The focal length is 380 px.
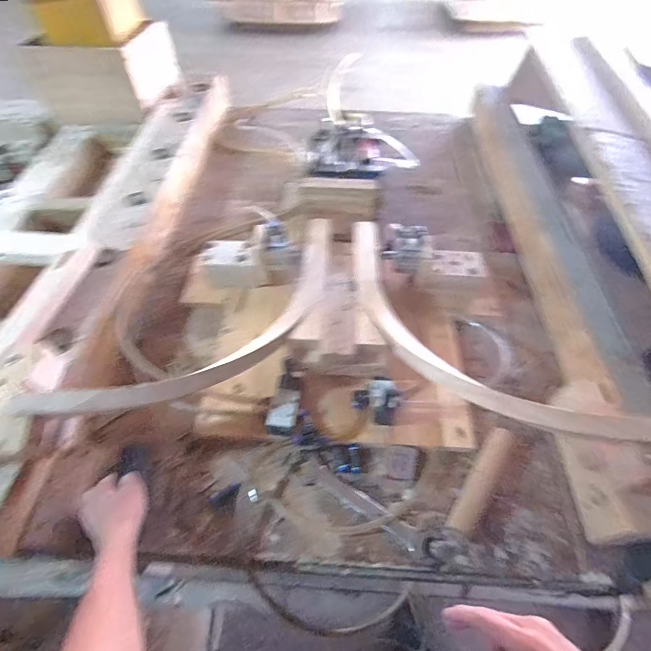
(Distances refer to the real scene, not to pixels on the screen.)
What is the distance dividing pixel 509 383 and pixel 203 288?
2.041ft

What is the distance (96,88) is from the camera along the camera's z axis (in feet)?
3.649

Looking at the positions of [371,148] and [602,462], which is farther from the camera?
[371,148]

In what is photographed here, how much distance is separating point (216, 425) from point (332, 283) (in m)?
0.326

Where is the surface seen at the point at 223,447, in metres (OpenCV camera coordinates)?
(-0.167, 0.201, 0.620)

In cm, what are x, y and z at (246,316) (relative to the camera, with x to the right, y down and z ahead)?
(-16.1, -1.8, 78.0)

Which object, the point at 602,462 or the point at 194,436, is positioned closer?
the point at 602,462

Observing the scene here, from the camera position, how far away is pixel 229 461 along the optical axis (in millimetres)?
614

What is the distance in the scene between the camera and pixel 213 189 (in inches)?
41.58

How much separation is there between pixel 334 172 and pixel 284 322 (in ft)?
1.529

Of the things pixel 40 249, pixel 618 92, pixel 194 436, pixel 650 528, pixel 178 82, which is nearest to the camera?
pixel 650 528

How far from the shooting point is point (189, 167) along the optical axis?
3.381 feet

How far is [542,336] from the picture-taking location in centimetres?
77.3

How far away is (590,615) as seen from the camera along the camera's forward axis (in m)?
1.049

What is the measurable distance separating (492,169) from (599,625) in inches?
51.19

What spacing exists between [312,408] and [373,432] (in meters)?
0.115

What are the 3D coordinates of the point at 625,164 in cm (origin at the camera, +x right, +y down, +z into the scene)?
(59.9, -32.0, 77.7)

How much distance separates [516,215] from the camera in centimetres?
93.0

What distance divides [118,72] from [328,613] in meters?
1.615

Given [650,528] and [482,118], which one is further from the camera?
[482,118]

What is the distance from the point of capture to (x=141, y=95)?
3.721ft

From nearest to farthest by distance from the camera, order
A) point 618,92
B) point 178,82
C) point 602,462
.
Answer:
point 602,462 < point 618,92 < point 178,82

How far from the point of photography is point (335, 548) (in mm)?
545
